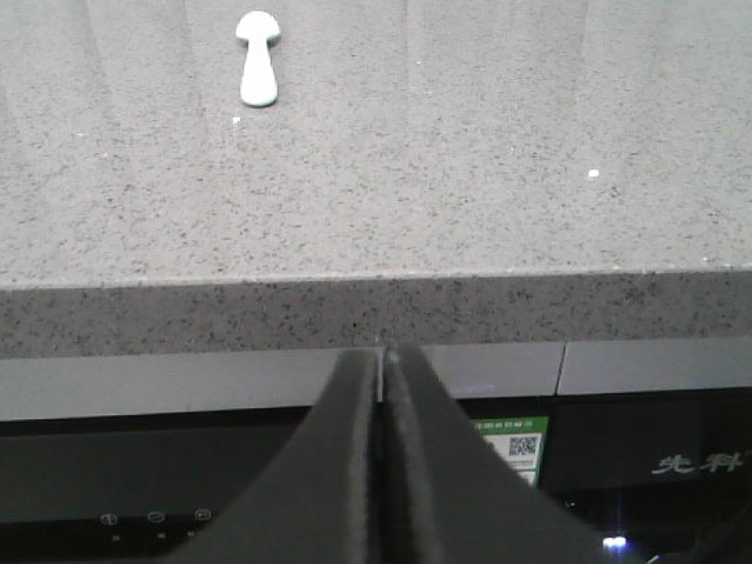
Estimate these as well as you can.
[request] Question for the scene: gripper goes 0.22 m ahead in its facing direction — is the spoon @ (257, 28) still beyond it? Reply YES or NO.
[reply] YES
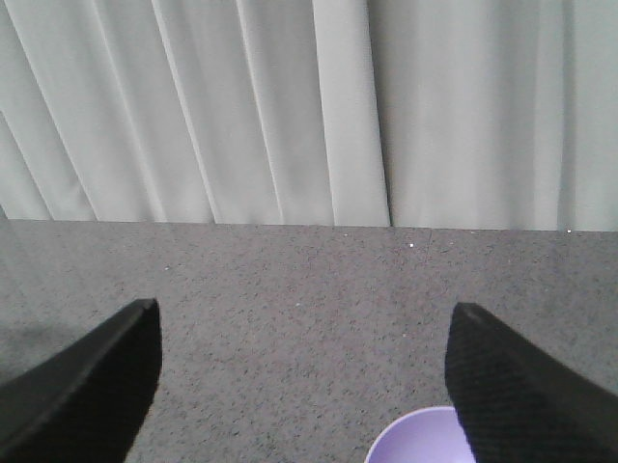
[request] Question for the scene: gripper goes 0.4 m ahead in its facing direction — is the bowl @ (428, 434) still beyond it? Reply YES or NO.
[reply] NO
